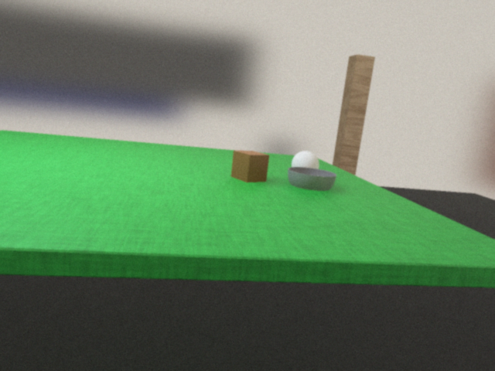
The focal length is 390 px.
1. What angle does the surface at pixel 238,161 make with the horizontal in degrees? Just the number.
90
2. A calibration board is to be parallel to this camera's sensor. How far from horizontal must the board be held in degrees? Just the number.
78
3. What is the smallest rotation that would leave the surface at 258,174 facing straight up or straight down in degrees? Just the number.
90
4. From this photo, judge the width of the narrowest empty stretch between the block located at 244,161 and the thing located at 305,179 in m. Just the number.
0.046
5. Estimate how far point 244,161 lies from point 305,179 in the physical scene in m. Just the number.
0.136
